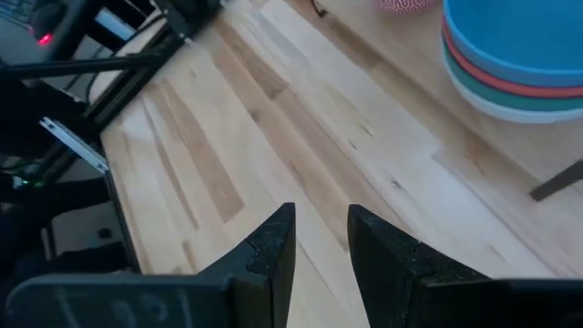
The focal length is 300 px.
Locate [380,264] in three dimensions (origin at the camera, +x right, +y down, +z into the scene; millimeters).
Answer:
(21, 24, 73)

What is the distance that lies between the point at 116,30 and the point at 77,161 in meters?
1.339

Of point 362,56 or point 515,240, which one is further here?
point 362,56

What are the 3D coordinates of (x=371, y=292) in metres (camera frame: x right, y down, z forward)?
(0.021, 0.035, 0.083)

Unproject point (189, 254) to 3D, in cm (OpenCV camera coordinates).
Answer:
(-17.3, 14.1, 47.7)

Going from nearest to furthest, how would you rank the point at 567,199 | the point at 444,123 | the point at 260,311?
1. the point at 260,311
2. the point at 567,199
3. the point at 444,123

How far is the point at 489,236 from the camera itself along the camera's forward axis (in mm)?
312

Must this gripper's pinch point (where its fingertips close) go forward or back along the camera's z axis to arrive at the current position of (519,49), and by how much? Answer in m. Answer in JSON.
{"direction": "forward", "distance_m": 0.140}

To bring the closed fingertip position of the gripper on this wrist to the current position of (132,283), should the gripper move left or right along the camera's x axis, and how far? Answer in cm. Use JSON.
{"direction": "left", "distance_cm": 3.0}

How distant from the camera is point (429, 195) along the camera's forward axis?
34.8 cm

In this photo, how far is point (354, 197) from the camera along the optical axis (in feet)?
1.269

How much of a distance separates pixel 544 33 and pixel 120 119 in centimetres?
73.5

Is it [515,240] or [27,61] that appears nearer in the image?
[515,240]

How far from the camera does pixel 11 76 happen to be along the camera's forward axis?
52.4 cm

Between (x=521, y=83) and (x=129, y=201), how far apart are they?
621 mm

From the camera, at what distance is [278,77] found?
496 mm

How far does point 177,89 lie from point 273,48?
0.746 ft

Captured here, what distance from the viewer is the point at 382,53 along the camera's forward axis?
377 mm

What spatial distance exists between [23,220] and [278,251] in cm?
169.7

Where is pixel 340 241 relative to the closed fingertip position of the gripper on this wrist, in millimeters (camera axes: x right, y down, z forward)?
(46, 77, 270)

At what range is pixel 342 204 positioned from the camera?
391 millimetres

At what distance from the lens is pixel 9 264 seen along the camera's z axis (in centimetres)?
124.8

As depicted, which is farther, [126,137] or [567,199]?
[126,137]

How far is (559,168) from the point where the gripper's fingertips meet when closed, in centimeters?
28.0

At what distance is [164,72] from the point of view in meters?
0.640

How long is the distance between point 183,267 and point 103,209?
59.27 inches

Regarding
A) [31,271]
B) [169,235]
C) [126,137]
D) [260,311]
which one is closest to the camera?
[260,311]
